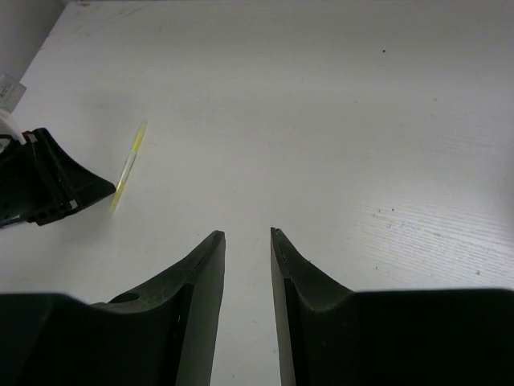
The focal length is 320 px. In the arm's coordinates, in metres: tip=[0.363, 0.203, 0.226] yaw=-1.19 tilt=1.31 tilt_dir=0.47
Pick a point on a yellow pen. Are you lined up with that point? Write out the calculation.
Yellow pen: pixel (129, 162)
Where the gripper would land if it went straight down: (314, 291)
Error right in the picture ≈ -0.252 m
Error up in the picture ≈ 0.189 m
Picture right, in the arm's axes = (cos(yaw), sin(yaw)) = (cos(-1.19), sin(-1.19)) = (0.372, -0.928)
Picture up, in the arm's axes = (-sin(yaw), cos(yaw)) = (0.928, 0.372)
Move = error right * picture right + error up * picture up = -0.252 * (0.372, -0.928) + 0.189 * (0.928, 0.372) = (0.082, 0.304) m
New position = tip + move = (0.363, 0.203) + (0.082, 0.304) = (0.445, 0.507) m
Length of the move = sqrt(0.082^2 + 0.304^2) = 0.315 m
Lined up (within 0.02 m)? 0.315 >= 0.02, so no
